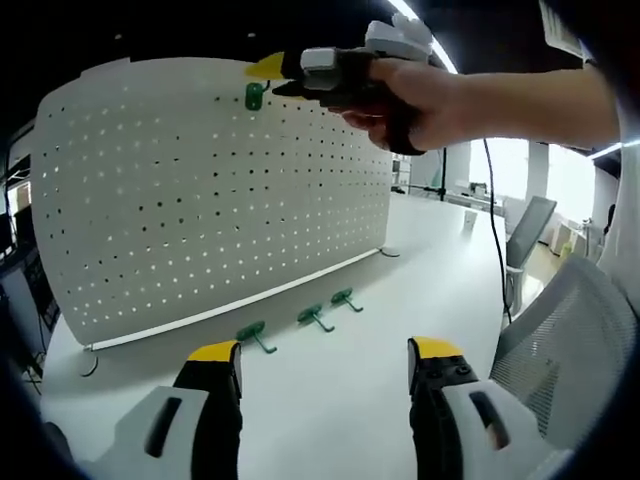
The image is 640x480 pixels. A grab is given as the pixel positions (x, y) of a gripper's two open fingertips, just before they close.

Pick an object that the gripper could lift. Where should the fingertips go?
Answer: [[340, 288], [345, 310]]

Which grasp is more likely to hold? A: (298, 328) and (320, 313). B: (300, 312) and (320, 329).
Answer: B

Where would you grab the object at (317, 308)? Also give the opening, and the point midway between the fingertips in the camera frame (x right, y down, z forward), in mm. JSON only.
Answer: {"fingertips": [[309, 305], [311, 329]], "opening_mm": 55, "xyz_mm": [-18, 106, 300]}

